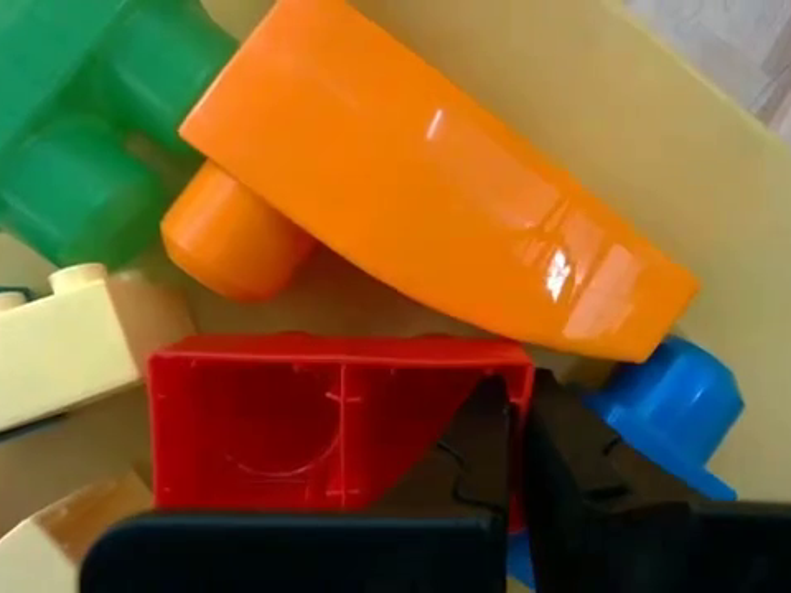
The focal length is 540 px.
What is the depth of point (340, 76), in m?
0.10
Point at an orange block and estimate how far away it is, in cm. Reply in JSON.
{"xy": [345, 139], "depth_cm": 9.5}
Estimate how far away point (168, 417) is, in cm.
9.4
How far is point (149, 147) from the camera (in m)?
0.11
